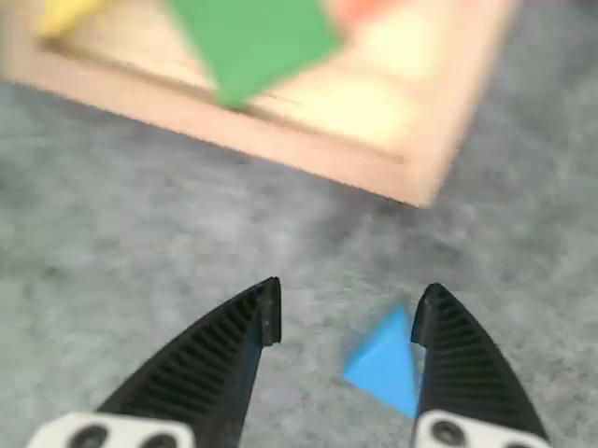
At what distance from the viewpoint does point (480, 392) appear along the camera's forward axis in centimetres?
8.4

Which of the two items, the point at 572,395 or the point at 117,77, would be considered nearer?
the point at 117,77

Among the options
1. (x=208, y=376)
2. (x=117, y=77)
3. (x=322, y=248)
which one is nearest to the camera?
(x=208, y=376)

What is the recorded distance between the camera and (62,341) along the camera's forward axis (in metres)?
0.167

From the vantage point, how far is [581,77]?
12.9 cm

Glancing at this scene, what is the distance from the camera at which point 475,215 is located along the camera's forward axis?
14.7cm

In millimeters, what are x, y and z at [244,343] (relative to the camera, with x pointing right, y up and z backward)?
(-12, -29, -100)

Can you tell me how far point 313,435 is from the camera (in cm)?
18.3

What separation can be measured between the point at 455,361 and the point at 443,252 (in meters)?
0.065

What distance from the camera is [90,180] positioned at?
14.5cm

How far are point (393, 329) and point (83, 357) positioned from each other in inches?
4.81

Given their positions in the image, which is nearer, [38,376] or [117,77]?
[117,77]

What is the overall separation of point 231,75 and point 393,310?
0.332ft

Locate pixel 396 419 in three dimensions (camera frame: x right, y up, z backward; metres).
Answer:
(0.043, -0.084, -0.179)

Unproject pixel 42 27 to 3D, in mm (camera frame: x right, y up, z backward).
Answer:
(-74, 56, -125)

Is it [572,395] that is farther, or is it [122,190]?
[572,395]

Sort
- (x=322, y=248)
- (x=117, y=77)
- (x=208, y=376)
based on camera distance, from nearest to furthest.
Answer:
(x=208, y=376), (x=117, y=77), (x=322, y=248)

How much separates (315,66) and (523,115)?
0.221 feet

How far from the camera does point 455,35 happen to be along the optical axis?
123 millimetres

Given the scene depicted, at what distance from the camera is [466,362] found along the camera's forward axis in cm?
9.3

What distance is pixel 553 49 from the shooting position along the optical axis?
0.414 ft

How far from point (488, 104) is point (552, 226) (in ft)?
0.165

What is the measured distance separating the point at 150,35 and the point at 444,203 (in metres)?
0.108
